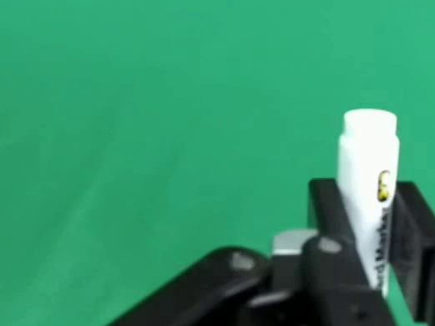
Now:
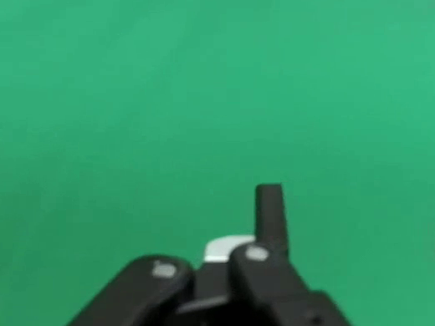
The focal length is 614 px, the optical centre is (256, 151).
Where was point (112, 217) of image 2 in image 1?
[170, 138]
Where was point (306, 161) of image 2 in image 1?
[326, 99]
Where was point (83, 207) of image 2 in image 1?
[148, 129]
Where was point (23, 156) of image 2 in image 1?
[103, 83]
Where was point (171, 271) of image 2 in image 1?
on the gripper
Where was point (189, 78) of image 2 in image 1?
[236, 16]
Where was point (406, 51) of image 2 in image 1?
out of view
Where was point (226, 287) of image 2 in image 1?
on the gripper
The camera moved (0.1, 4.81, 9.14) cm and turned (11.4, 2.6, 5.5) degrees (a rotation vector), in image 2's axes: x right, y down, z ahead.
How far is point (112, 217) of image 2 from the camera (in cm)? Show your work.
Match in image 1: (170, 138)
Lens distortion: small
With the camera's turn undone = (170, 138) rotated by (-11.4, -2.6, -5.5) degrees = (145, 272)
Shift in y = 272 - 217 = 55 px
Pixels from centre = 272 - 151 = 121 px
Depth = (focal length * move down - pixels from centre * move ahead) / shift = (614 * 4.81 - 121 * 9.14) / 55 = (2953.34 - 1105.94) / 55 = 1847.4 / 55 = 33.6 cm
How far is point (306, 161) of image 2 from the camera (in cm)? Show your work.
Match in image 1: (326, 99)
Lens distortion: small
With the camera's turn undone = (326, 99) rotated by (-11.4, -2.6, -5.5) degrees = (299, 216)
Shift in y = 216 - 161 = 55 px
Pixels from centre = 216 - 151 = 65 px
Depth = (focal length * move down - pixels from centre * move ahead) / shift = (614 * 4.81 - 65 * 9.14) / 55 = (2953.34 - 594.1) / 55 = 2359.24 / 55 = 42.9 cm
